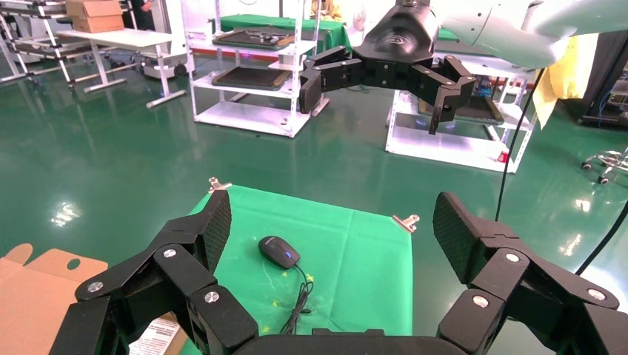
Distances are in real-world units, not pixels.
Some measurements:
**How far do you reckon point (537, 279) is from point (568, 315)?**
1.3 cm.

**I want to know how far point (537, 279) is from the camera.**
10.2 cm.

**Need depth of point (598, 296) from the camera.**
9.0 cm.

